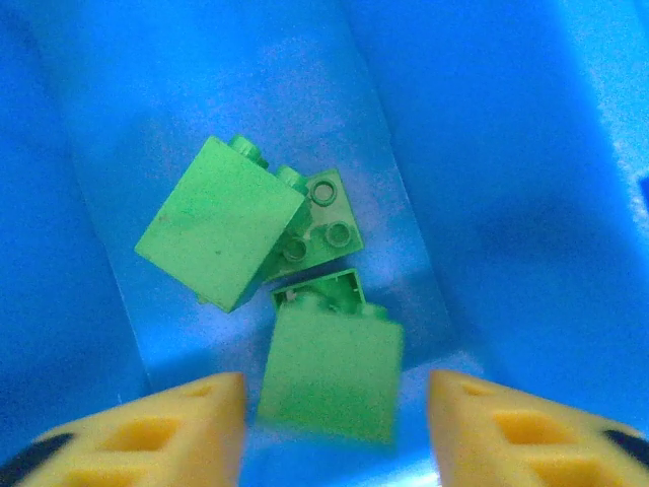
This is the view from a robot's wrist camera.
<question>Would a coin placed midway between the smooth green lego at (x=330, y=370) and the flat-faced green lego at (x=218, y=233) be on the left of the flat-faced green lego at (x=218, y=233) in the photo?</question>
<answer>no</answer>
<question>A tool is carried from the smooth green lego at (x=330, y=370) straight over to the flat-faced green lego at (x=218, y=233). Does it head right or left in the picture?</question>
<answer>left</answer>
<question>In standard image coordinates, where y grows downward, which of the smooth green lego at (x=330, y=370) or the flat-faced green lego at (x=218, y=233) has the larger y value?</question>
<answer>the smooth green lego</answer>
